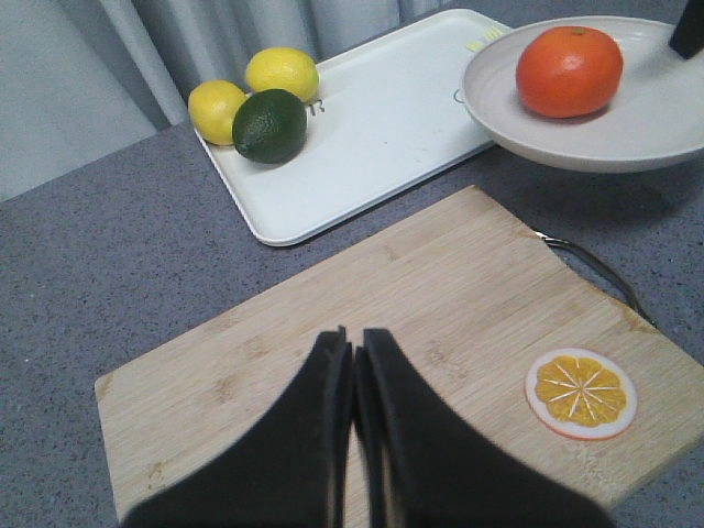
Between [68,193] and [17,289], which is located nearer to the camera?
[17,289]

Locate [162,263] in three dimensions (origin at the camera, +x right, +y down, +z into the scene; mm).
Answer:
(-170, 21, 482)

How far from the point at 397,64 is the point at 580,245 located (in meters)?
0.345

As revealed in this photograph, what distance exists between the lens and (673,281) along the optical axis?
1.215 feet

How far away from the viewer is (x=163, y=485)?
320mm

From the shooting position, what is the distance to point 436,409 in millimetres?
84

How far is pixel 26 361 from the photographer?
0.431 meters

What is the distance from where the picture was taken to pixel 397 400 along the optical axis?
0.284ft

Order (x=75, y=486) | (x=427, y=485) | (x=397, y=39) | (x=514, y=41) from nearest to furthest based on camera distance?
(x=427, y=485) → (x=75, y=486) → (x=514, y=41) → (x=397, y=39)

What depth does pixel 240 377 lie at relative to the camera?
36.3 cm

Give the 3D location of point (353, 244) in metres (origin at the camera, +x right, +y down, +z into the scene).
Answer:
(0.001, 0.004, 0.453)

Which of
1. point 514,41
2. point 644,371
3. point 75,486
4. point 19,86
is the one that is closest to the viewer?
point 644,371

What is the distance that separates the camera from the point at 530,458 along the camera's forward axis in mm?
293

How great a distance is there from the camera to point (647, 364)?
0.316 m

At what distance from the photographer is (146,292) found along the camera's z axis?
46.1 cm

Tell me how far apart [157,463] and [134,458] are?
1.7 cm

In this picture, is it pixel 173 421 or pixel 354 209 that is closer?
pixel 173 421

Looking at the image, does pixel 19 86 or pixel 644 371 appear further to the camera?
pixel 19 86

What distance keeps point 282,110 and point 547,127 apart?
0.243 metres

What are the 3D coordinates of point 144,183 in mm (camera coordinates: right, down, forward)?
(-221, -60, 576)

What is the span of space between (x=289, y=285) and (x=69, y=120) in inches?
13.95

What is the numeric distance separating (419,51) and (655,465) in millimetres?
520

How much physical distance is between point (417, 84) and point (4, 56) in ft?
1.370
